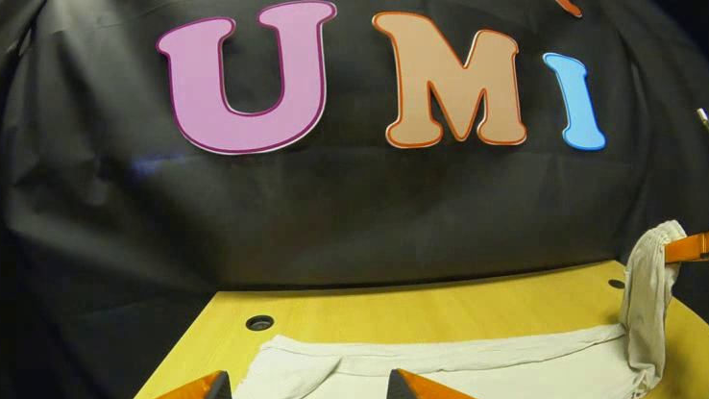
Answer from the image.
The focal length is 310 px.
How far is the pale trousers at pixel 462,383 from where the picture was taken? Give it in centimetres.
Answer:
About 35.3 centimetres
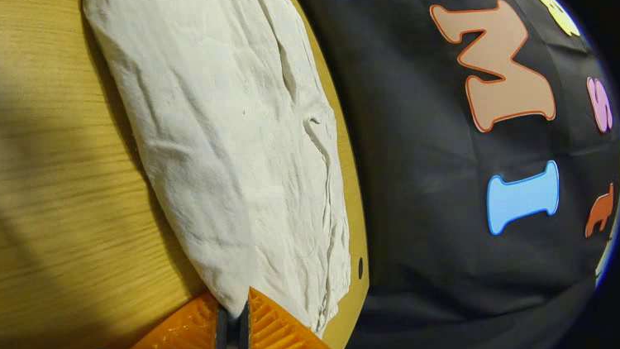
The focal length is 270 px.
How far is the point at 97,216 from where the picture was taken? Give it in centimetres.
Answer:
About 7.6 centimetres
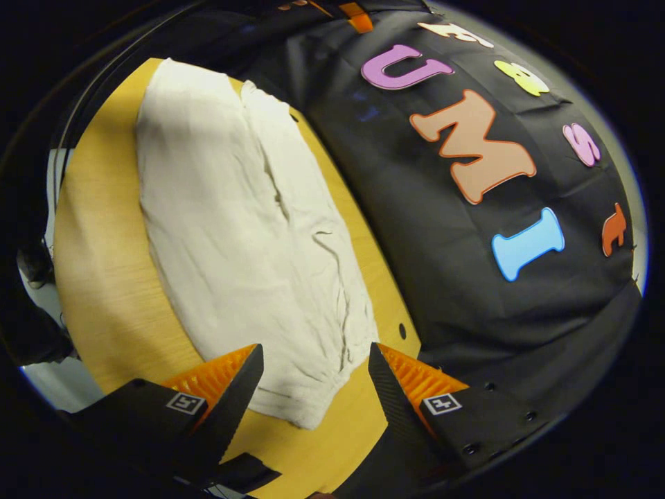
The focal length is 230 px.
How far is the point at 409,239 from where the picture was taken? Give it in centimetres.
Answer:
About 67.7 centimetres
